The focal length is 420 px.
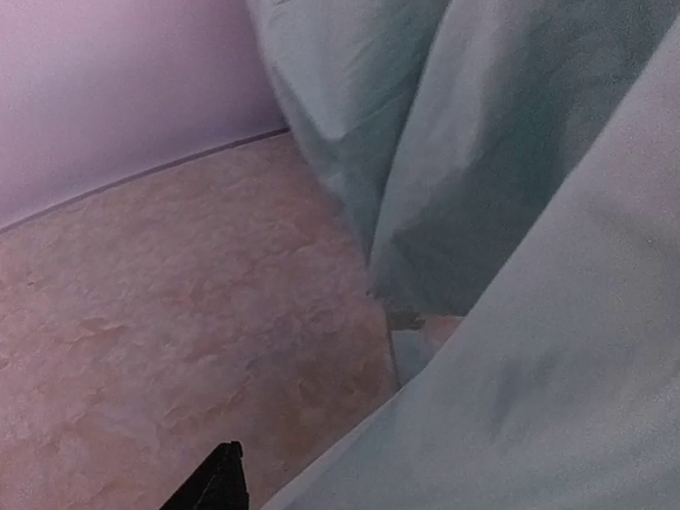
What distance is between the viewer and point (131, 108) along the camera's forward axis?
44.5cm

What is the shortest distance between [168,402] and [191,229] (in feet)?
0.64

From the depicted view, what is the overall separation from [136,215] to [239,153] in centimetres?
16.8

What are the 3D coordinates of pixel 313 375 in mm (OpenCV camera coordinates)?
(-20, 91, 302)

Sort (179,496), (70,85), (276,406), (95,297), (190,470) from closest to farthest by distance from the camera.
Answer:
(179,496) < (190,470) < (276,406) < (95,297) < (70,85)

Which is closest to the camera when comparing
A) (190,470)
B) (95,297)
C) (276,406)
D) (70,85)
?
(190,470)

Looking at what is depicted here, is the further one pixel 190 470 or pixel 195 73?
pixel 195 73

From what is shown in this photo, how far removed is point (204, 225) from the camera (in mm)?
416

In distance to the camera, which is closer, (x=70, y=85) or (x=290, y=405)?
(x=290, y=405)

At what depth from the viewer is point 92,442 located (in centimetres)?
23.7

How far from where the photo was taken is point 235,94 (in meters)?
0.53

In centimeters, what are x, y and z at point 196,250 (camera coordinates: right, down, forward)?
(-14.0, -0.5, 38.8)

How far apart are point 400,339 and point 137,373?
0.21 m

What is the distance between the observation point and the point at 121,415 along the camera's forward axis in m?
0.26

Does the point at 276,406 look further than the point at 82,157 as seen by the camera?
No

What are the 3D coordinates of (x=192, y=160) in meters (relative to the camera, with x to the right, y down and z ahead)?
(-0.194, -0.125, 0.513)

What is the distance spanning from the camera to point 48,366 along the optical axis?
274 mm

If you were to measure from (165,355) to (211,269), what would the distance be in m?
0.10

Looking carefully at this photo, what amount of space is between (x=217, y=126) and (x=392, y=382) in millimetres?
424

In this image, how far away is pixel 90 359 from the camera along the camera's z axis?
0.29 metres

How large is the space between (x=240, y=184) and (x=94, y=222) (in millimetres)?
177

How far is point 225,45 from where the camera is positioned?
0.47 meters

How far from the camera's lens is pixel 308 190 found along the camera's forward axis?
47.4 centimetres
